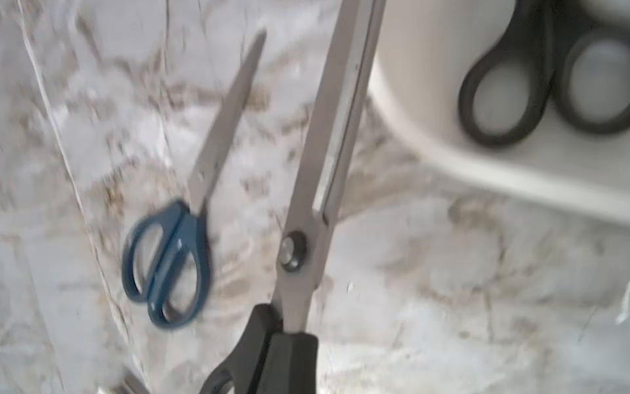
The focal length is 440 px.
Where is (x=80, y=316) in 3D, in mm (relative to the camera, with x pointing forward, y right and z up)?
(319, -173, -83)

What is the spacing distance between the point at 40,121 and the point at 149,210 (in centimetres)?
13.9

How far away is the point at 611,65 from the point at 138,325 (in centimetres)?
28.6

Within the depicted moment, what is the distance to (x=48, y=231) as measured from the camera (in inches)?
13.44

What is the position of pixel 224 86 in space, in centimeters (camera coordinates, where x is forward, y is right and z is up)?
(25.8, -5.2, 5.7)

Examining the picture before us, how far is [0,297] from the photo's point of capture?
373 mm

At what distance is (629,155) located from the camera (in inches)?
6.39

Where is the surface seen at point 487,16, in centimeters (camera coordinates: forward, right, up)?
(19.1, 7.2, 6.9)

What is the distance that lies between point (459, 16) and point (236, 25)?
0.122 meters

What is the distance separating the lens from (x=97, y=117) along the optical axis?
31.6 cm

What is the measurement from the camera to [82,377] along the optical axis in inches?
12.41

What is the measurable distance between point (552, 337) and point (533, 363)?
1.3 centimetres

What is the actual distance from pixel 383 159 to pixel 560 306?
3.66 inches

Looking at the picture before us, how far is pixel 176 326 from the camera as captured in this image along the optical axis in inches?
10.31

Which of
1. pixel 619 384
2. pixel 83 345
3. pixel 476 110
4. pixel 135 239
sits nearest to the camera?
pixel 619 384

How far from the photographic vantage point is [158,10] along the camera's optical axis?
288mm

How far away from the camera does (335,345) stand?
214 mm

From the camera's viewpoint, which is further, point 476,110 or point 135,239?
point 135,239

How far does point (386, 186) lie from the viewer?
0.677ft

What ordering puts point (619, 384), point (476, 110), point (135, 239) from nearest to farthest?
point (619, 384) → point (476, 110) → point (135, 239)

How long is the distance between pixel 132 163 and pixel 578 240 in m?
0.258

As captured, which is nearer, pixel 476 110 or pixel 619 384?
pixel 619 384

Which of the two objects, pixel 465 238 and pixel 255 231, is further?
pixel 255 231
